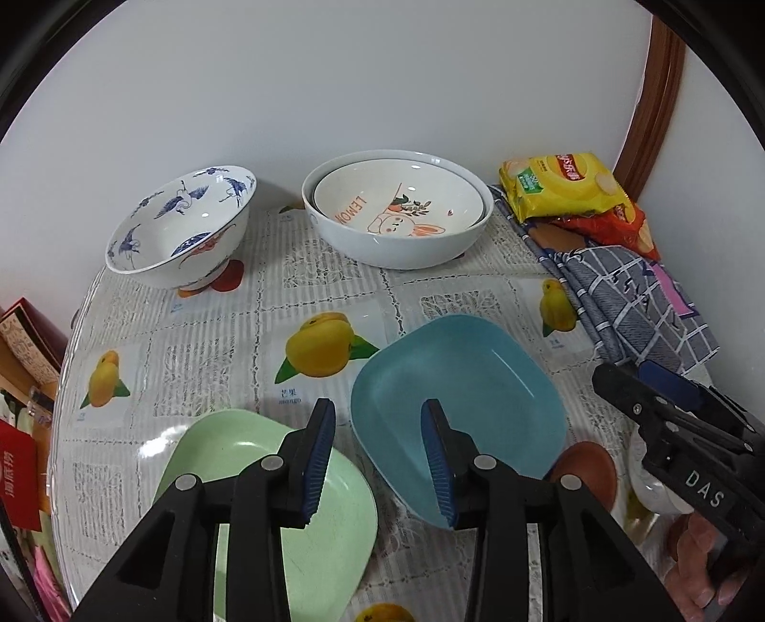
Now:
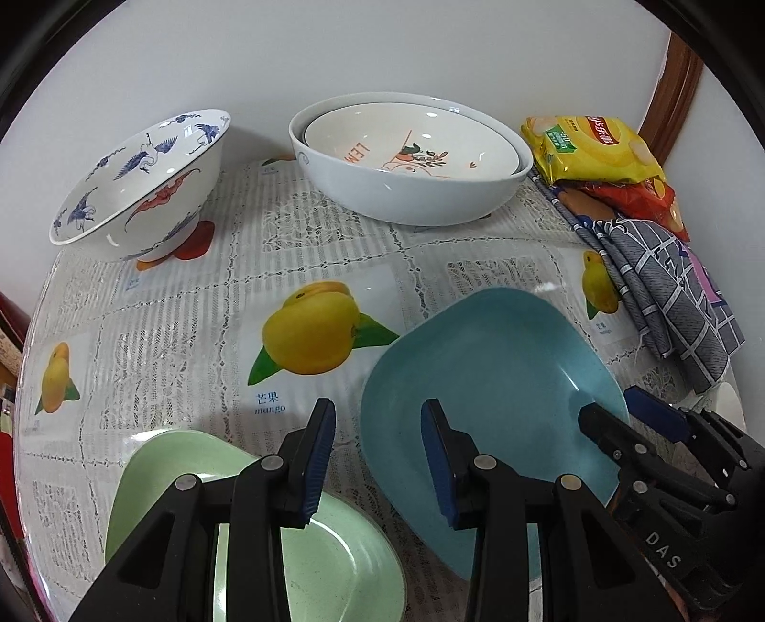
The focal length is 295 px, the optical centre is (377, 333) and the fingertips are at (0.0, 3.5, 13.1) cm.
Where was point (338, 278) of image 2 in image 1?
[340, 309]
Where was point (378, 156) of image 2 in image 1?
[373, 208]
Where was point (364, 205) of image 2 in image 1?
[359, 255]
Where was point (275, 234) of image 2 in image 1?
[293, 274]
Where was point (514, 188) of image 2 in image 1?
[477, 234]
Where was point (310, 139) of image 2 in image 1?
[318, 197]
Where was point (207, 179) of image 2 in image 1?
[240, 230]
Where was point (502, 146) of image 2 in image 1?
[473, 195]
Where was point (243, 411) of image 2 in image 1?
[270, 402]
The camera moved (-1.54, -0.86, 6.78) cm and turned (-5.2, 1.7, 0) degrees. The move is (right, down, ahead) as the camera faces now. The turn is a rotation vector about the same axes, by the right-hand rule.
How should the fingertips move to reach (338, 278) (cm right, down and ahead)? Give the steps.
In image 1: (340, 309)
Lens distortion: small
Corrected for the turn = (340, 309) rotated by (5.2, -1.7, 0) degrees = (331, 282)
Parallax in x = 331 - 338 = -7 px, too small to triangulate
Depth by eye ≈ 18.6 cm
Right of the camera = (x - centre x) · depth / focal length = (338 - 377) · 18.6 / 295 = -2.5 cm
Down from the camera = (y - centre y) · depth / focal length = (278 - 333) · 18.6 / 295 = -3.5 cm
From the fingertips = (right, down, depth) - fingertips = (-2.5, -3.5, 18.6) - (0.0, 3.5, 13.1) = (-2.5, -7.0, 5.5) cm
Between the fingers? no
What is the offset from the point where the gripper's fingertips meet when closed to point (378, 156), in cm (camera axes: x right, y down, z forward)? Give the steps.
In image 1: (373, 208)
Lens distortion: too large to triangulate
Depth by eye ≈ 24.8 cm
Right of the camera ≈ 0.1 cm
Down from the camera ≈ -17.1 cm
From the fingertips = (right, down, depth) - fingertips = (0.1, -17.1, 24.8) - (0.0, 3.5, 13.1) = (0.1, -20.6, 11.7) cm
Between the fingers? no
